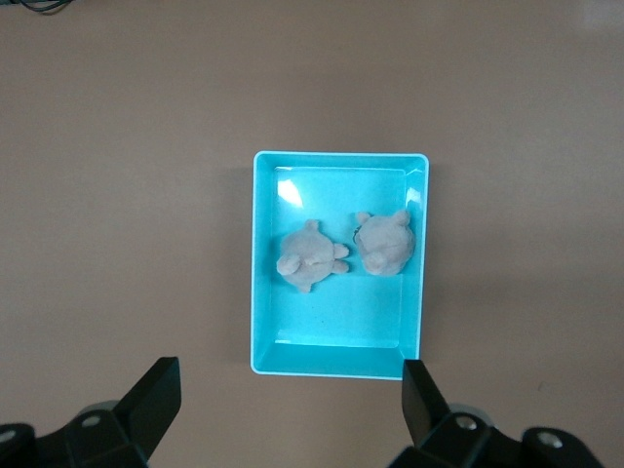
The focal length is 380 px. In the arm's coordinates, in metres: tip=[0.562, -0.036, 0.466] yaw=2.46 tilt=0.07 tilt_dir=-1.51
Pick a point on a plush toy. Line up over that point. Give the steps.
Plush toy: pixel (306, 262)
Where the gripper would land: (321, 268)
Offset right in the image ≈ -0.022 m
Offset up in the image ≈ 0.011 m
Image right, in the arm's axes = (cos(yaw), sin(yaw)) = (cos(2.46), sin(2.46)) = (-0.777, 0.630)
Image up, in the arm's axes = (-sin(yaw), cos(yaw)) = (-0.630, -0.777)
Move = offset right * image right + offset up * image up = -0.022 * (-0.777, 0.630) + 0.011 * (-0.630, -0.777) = (0.010, -0.022) m
Target = tip + move = (0.562, -0.036) + (0.010, -0.022) = (0.572, -0.058) m
Length of the move = sqrt(0.010^2 + (-0.022)^2) = 0.024 m
Lined up already (within 0.02 m)? 0.024 >= 0.02, so no
